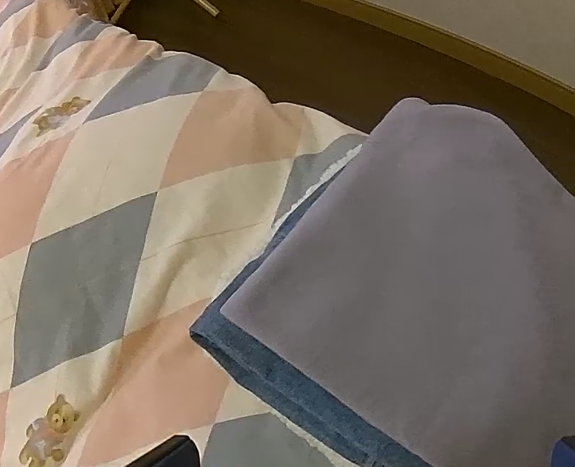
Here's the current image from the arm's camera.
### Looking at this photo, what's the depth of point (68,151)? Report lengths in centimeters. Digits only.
54.5

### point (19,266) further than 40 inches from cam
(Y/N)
N

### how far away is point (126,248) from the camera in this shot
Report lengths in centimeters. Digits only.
49.8

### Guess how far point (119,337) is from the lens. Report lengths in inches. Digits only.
18.7

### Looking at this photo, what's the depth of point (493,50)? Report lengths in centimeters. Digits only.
132.6

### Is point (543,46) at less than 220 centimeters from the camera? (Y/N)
Y

